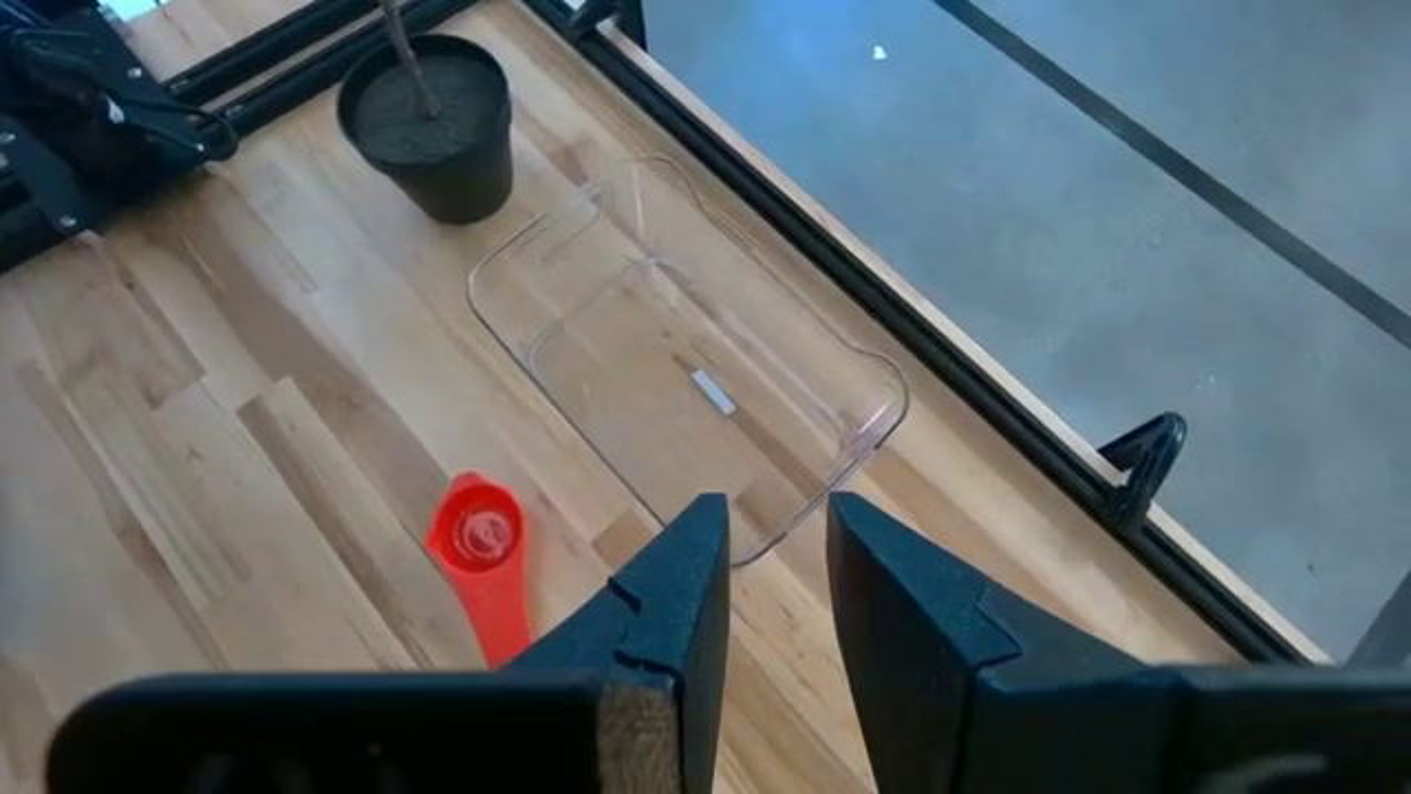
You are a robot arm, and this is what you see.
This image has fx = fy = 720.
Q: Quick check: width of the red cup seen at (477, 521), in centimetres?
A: I'd estimate 5 cm.
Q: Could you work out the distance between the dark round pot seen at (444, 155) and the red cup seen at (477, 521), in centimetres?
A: They're about 25 cm apart.
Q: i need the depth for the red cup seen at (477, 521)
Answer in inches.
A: That's 19 in.
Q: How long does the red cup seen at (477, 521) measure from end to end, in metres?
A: 0.12 m end to end.
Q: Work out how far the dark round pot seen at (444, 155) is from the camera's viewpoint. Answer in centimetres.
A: Roughly 49 cm from the viewpoint.
